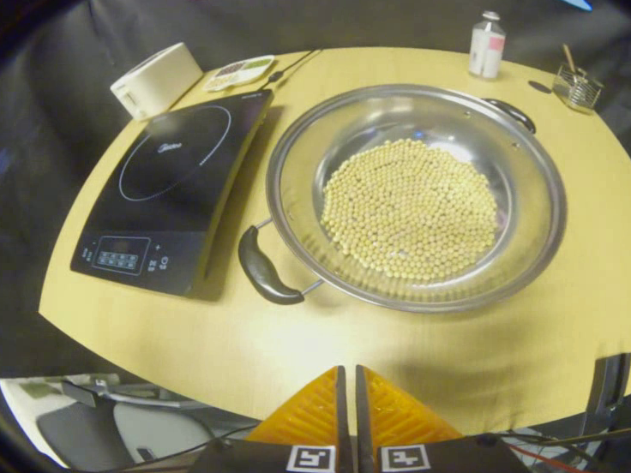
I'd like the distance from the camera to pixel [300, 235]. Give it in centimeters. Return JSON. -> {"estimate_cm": 23.9}
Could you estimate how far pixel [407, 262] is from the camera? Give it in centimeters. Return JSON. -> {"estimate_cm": 24.8}
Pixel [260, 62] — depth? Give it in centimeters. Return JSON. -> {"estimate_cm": 52.9}
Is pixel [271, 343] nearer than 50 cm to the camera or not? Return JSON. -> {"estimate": true}
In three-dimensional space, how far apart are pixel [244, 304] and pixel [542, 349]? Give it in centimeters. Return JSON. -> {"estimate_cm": 31.3}
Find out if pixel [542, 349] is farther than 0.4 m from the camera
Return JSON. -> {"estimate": false}
